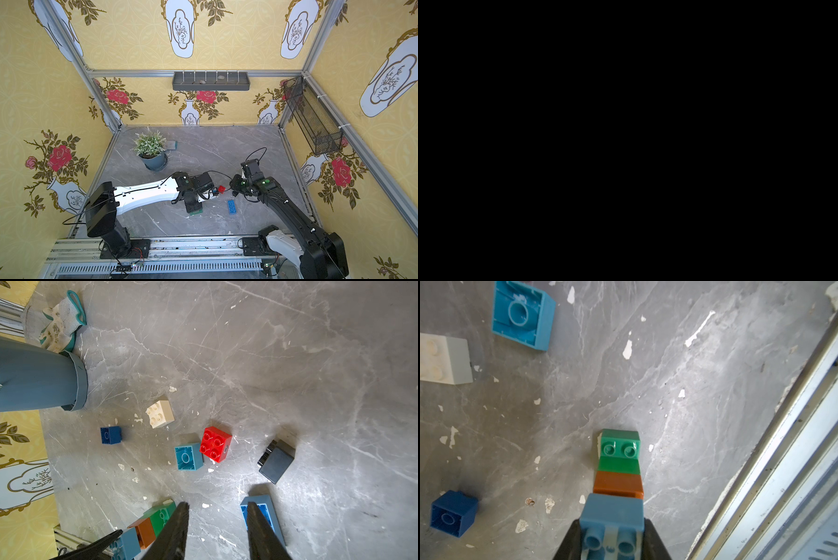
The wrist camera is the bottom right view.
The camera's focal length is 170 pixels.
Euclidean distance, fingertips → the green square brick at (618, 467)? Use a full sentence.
The gap from the gripper tips to the green square brick at (618, 467) is around 1.6 inches.
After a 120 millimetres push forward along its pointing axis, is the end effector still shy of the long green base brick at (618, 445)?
Nope
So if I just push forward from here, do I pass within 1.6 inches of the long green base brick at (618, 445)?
Yep
